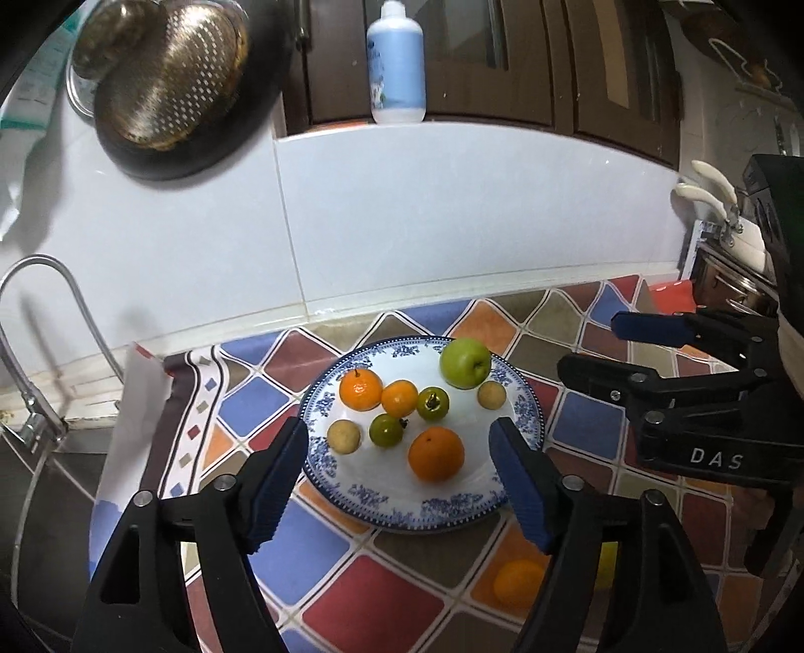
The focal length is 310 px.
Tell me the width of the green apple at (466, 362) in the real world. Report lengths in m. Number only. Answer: 0.050
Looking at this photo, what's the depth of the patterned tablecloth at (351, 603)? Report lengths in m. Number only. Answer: 0.143
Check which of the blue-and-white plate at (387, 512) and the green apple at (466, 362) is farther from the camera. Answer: green apple
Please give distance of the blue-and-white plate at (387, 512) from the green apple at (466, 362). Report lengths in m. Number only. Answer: 0.146
